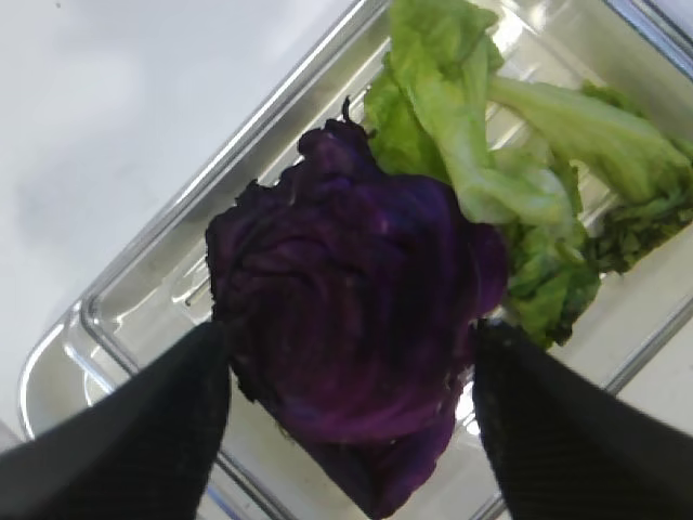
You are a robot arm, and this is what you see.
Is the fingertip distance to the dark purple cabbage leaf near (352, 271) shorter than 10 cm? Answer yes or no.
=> Yes
